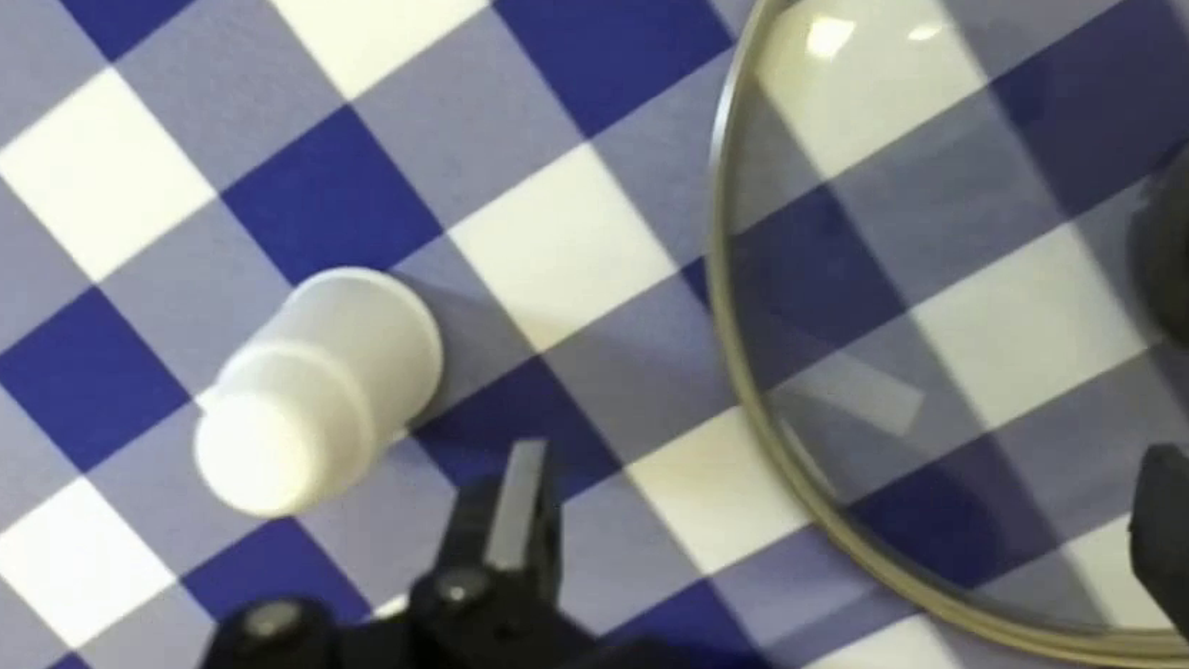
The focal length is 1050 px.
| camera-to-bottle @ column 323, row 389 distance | 23.1 cm |
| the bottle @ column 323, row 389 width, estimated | 4.1 cm |
